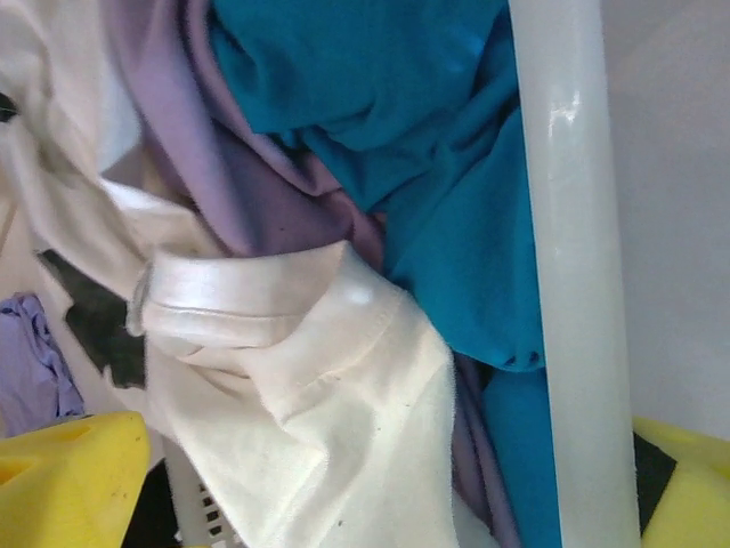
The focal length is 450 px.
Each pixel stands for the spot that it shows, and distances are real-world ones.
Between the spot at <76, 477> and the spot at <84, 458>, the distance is 3 mm.
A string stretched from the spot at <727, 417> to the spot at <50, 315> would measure 699 mm.
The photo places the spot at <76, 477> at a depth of 72 mm.
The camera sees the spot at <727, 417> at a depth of 186 mm.
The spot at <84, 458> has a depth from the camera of 74 mm.
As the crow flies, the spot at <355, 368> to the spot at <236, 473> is 59 mm.
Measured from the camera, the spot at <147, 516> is 272 mm away.
